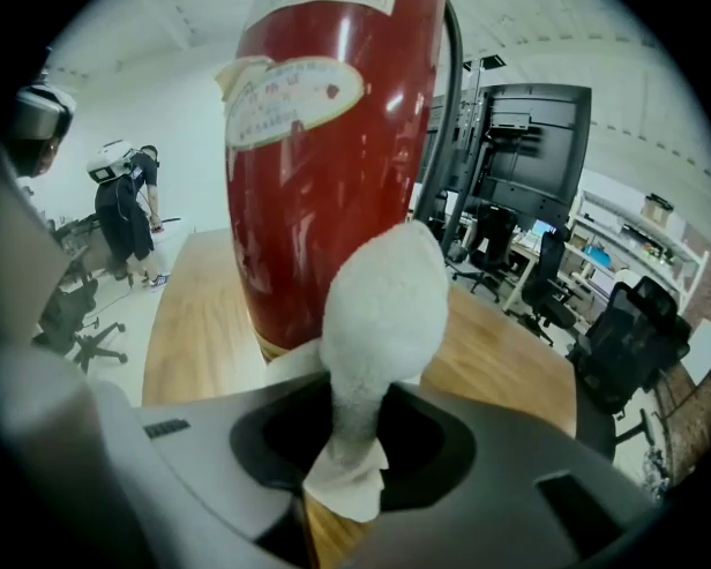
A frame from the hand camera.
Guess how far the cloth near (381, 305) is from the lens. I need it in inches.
2.3
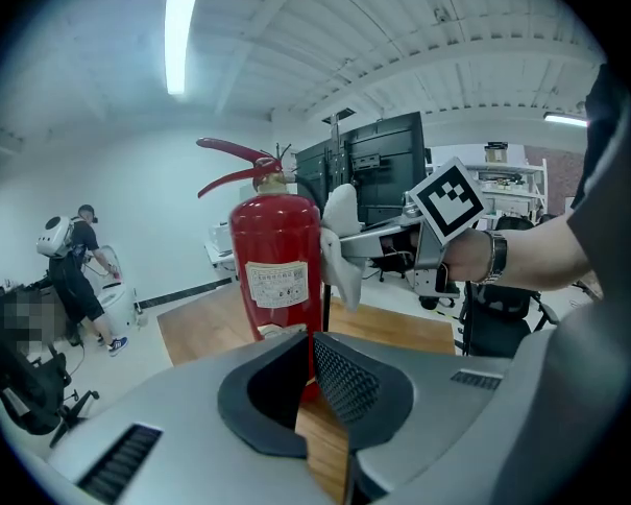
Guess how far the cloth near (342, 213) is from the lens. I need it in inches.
8.6
